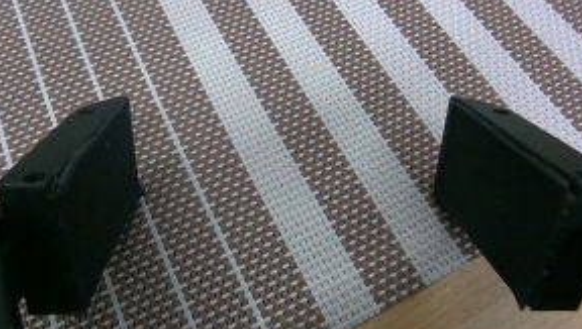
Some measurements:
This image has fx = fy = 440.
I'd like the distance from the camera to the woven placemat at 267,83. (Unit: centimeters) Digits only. 11.4
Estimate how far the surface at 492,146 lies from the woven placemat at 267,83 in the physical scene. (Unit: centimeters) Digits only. 5.7
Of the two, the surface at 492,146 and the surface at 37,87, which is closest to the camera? surface at 492,146
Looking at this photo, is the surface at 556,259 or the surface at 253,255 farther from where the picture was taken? surface at 253,255
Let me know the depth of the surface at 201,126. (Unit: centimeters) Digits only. 10.8
